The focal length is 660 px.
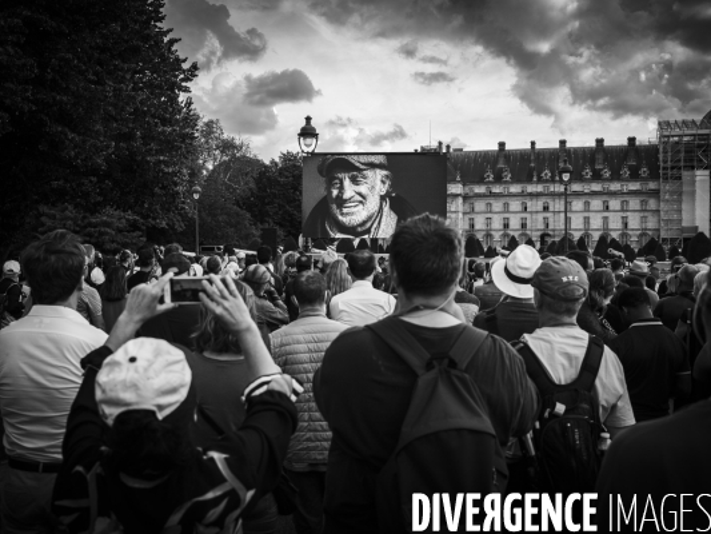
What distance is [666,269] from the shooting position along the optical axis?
89.9ft

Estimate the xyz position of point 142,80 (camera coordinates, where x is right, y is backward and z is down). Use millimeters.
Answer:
(-8860, -27593, -7726)

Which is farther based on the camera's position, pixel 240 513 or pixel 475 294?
pixel 475 294

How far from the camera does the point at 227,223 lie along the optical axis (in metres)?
56.0

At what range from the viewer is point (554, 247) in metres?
26.8

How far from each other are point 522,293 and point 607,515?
347cm

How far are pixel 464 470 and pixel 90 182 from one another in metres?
25.4

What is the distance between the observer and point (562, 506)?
3.08 meters

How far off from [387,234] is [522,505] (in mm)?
23787

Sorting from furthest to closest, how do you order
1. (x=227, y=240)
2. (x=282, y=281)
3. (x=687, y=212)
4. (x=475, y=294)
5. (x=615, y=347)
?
(x=687, y=212) → (x=227, y=240) → (x=282, y=281) → (x=475, y=294) → (x=615, y=347)

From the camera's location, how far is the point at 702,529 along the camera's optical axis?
157cm

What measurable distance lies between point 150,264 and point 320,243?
76.2 feet

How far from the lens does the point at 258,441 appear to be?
2.14m

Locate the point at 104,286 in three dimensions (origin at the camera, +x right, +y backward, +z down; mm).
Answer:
(-2653, -7033, 205)

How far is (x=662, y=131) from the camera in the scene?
76.8 meters

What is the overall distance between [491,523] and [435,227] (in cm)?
110

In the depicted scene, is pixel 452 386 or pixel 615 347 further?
pixel 615 347

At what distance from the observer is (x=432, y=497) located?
218 centimetres

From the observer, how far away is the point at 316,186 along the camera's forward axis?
27.3 m

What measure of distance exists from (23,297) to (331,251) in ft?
15.4

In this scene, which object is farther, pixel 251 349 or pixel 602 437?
pixel 602 437

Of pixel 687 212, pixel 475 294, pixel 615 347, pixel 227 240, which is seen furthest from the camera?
pixel 687 212

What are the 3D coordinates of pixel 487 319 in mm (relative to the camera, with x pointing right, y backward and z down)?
(1010, -5065, 403)
